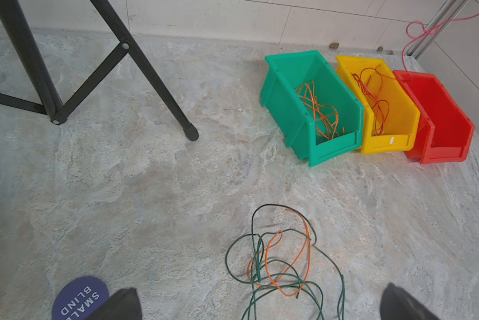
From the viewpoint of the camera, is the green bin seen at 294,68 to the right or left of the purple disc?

right

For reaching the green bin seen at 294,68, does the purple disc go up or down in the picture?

up

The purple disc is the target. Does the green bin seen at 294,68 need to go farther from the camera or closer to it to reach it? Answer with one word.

closer

